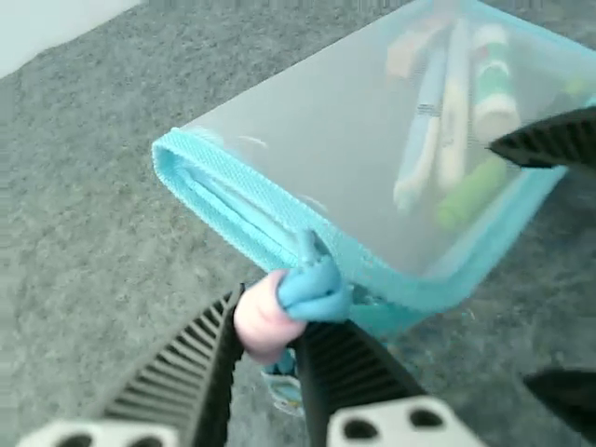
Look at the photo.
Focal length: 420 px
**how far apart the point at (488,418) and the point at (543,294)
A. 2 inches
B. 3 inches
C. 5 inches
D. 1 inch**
A

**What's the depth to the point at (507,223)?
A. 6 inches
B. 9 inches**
A

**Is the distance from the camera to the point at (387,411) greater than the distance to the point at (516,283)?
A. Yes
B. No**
B

